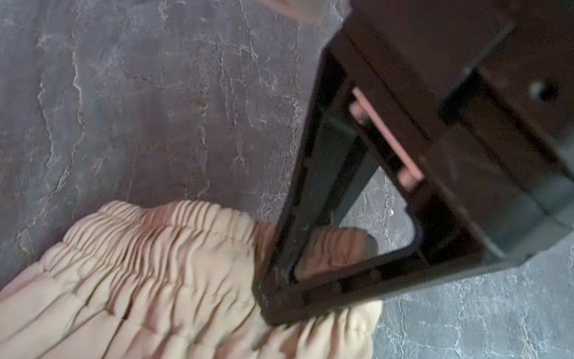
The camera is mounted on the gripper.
Work out whether point (448, 341) or point (333, 333) is the more distant one. Answer in JSON.
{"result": "point (448, 341)"}

What's the distance from my viewpoint to point (228, 79)? (in cm) Answer in JSON.
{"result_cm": 29.4}

point (203, 48) vs point (406, 256), which is further away
Answer in JSON.
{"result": "point (203, 48)"}

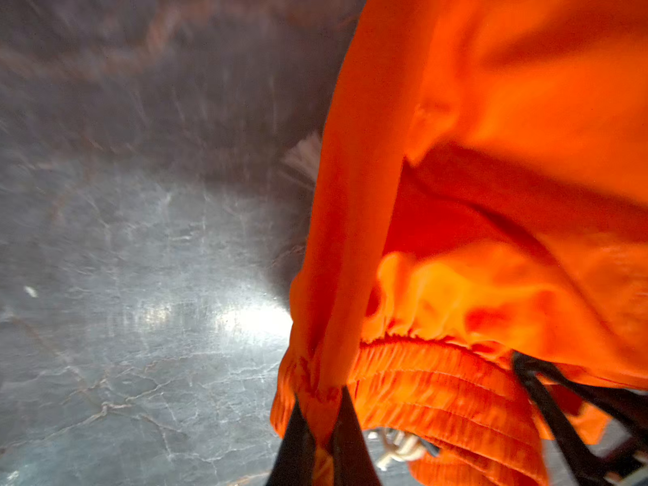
Work out whether point (54, 81) or point (82, 327) is the more distant one. Answer in JSON.
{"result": "point (82, 327)"}

What's the distance from my viewpoint to point (325, 74)? (in cm) Answer in JSON.
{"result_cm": 12.8}

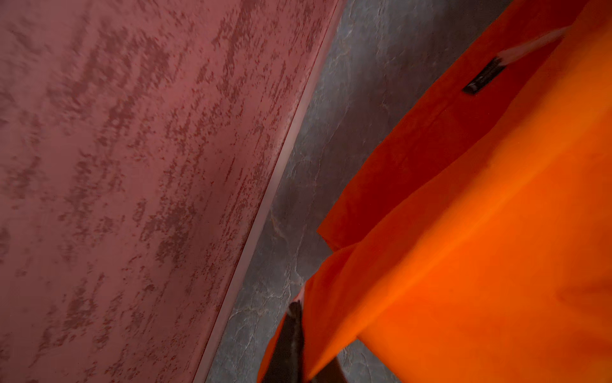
Work out whether point (217, 253) or point (211, 81) is the more distant one. Answer in JSON.
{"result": "point (217, 253)"}

What's the distance from my viewpoint to point (153, 171)? (in cm) Answer in JSON.
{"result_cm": 20.4}

